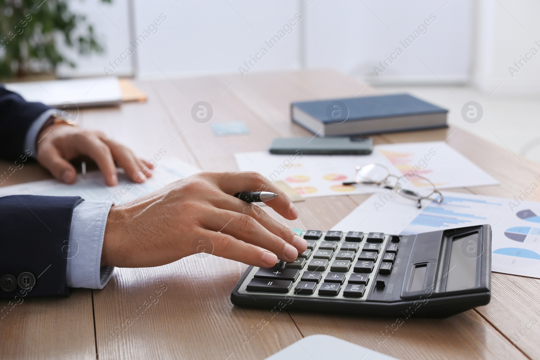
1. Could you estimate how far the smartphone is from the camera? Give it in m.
approx. 0.967 m
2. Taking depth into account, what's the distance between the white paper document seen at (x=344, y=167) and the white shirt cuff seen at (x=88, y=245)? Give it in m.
approx. 0.347 m
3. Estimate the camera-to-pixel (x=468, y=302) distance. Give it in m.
approx. 0.587 m
